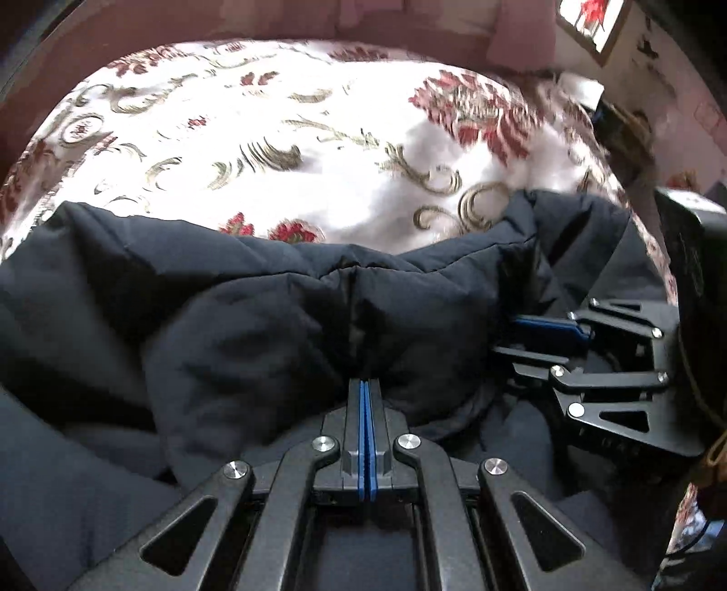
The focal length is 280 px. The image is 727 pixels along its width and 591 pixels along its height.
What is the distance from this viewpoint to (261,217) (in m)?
0.157

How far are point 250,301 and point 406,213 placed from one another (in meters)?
0.136

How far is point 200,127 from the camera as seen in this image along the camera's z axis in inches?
6.51

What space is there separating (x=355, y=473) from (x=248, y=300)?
0.230 ft

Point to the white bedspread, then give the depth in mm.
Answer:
(317, 113), 194 mm

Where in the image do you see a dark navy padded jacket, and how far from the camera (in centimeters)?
(226,318), 9.5 centimeters

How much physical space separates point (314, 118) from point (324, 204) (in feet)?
0.314

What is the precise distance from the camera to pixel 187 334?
9.1 cm

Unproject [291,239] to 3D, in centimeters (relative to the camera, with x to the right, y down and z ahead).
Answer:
(-4.0, -4.6, 16.2)

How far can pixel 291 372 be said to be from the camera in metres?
0.104

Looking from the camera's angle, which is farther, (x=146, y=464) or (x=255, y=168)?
(x=255, y=168)

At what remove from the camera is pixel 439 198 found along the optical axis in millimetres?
196

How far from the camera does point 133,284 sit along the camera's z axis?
85mm

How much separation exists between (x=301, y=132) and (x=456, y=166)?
13.2 cm

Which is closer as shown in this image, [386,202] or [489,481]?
[489,481]

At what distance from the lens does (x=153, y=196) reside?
5.24 inches

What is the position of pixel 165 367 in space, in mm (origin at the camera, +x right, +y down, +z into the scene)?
(-76, 21, 90)

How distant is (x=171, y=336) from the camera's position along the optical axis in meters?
0.091

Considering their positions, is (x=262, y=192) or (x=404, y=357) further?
(x=262, y=192)
